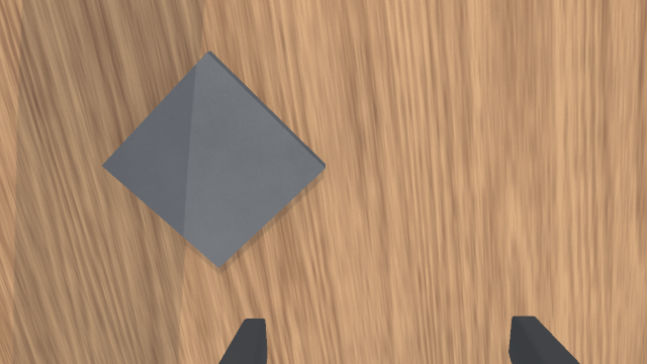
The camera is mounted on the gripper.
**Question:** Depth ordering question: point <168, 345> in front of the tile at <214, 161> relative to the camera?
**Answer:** no

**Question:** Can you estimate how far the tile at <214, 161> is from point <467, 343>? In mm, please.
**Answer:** approx. 148 millimeters

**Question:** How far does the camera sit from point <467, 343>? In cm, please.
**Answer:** approx. 25.8 centimeters

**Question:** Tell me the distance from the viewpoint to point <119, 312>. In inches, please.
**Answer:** approx. 10.0 inches

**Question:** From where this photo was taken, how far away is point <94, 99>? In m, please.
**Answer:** approx. 0.223 meters

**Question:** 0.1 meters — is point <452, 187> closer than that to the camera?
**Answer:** no

